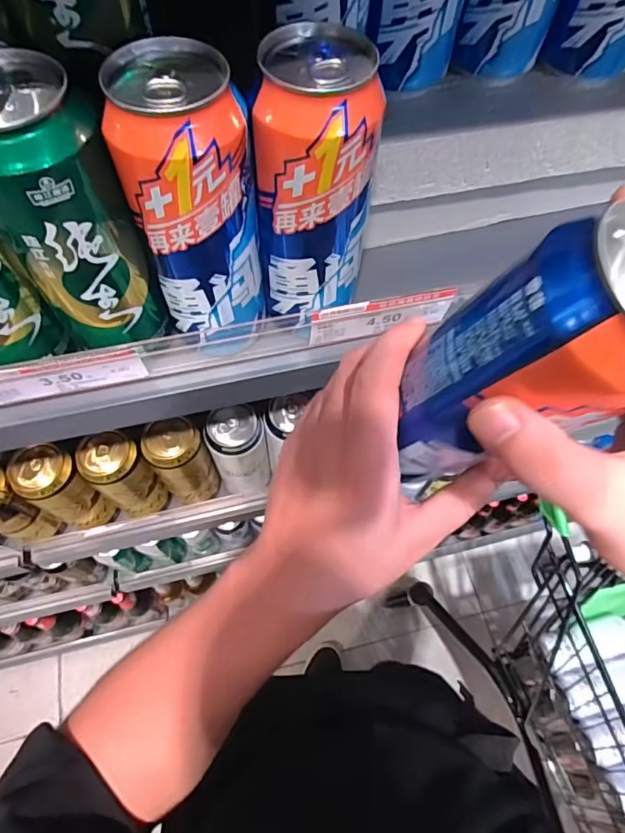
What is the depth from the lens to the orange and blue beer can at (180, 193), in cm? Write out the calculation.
Opposite edges: (172, 37), (203, 341)
Physical size across the view ≈ 17.0 cm
Size in the image = √((203 − 172)² + (341 − 37)²) = 306 px
Focal length ≈ 480 px
Distance from the camera = focal length × physical size ÷ size in the image = 480 × 17.0 ÷ 306 = 26.7 cm
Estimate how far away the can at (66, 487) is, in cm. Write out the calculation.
Opposite edges: (13, 454), (116, 518)
Physical size across the view ≈ 14.0 cm
Size in the image = √((116 − 13)² + (518 − 454)²) = 121 px
Distance from the camera = focal length × physical size ÷ size in the image = 480 × 14.0 ÷ 121 = 55.5 cm
